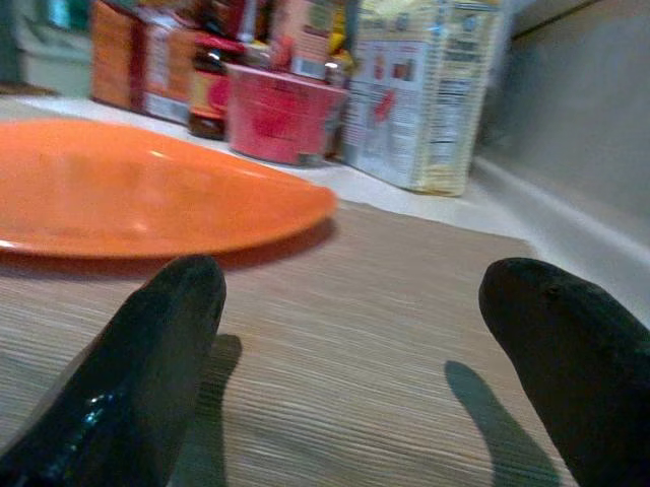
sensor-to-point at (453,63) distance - 15 inches
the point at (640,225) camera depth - 10 inches
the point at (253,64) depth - 19 inches
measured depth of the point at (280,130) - 16 inches
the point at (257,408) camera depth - 4 inches
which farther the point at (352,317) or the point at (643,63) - The point at (643,63)
